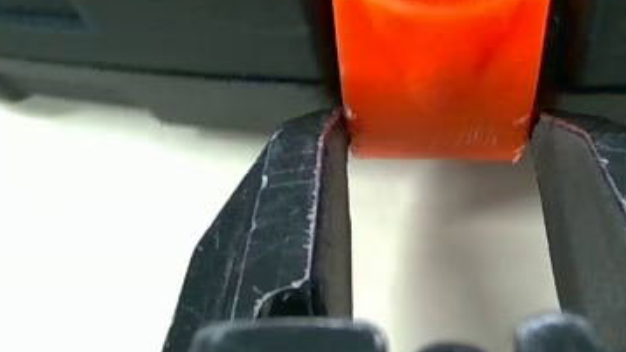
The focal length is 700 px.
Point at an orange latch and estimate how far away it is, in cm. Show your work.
Pixel: (441, 55)
Endpoints: (338, 49), (541, 53)
Size in the image = sqrt((541 - 338)^2 + (53 - 49)^2) = 203 px
Actual size ≈ 2.6 cm
Distance from the camera = focal length * actual size / size in the image = 700 * 2.6 / 203 = 9.0 cm
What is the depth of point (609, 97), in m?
0.097
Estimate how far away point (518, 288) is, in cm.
11.4
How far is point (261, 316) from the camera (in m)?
0.060
